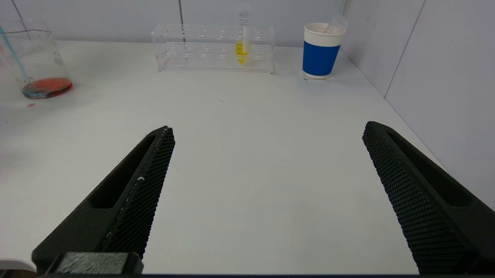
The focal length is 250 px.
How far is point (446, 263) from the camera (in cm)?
7.1
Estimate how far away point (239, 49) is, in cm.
50.1
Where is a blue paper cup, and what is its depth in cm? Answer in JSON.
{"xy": [322, 43], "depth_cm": 45.3}
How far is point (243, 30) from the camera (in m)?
0.51
